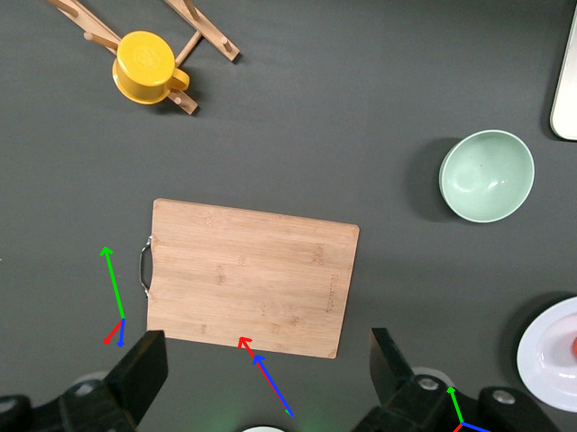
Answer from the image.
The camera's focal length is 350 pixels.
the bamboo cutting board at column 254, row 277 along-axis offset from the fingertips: 0.407 metres
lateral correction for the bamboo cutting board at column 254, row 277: left
